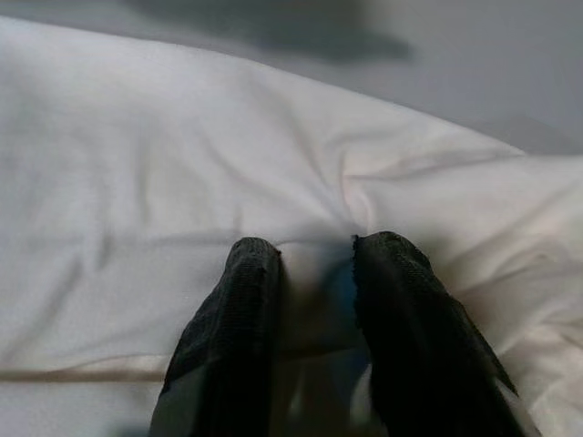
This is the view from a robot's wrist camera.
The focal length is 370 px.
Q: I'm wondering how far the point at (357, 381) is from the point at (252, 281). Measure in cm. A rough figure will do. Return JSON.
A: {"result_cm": 4}
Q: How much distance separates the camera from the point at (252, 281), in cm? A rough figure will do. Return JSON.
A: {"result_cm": 8}
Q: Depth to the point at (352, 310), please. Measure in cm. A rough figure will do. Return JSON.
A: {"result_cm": 10}
